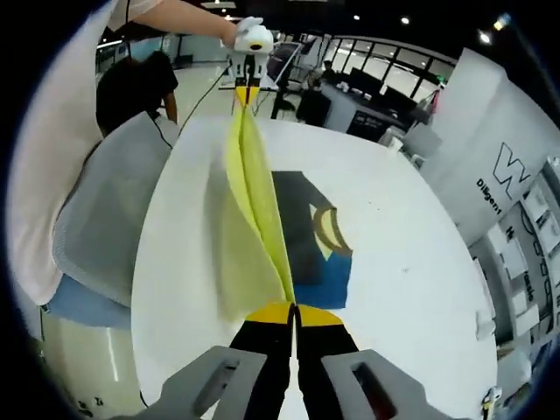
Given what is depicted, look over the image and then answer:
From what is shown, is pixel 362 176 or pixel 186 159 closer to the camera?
pixel 186 159

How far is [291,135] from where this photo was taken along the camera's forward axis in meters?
0.660

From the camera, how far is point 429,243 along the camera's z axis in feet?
1.641

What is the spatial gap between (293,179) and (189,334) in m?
0.424

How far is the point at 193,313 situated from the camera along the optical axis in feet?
0.767

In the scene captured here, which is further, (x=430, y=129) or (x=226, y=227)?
(x=430, y=129)

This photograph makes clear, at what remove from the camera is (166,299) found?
230 mm

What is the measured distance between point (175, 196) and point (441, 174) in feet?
9.073

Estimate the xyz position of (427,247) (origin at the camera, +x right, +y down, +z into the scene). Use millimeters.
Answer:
(454, 93, 487)

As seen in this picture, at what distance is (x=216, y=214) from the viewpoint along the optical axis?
14.10 inches

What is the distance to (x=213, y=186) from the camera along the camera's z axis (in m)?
0.401

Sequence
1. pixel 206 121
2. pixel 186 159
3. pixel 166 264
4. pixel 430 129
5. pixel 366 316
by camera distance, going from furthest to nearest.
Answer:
pixel 430 129 > pixel 206 121 > pixel 186 159 > pixel 366 316 > pixel 166 264

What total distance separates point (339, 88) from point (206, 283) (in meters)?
2.882

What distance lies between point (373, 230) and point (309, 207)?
0.602 ft

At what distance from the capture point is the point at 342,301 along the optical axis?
30.7 centimetres

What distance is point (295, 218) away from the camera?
402 millimetres

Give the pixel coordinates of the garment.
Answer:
[249,210]

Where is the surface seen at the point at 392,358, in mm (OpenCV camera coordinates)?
(206, 281, 251)
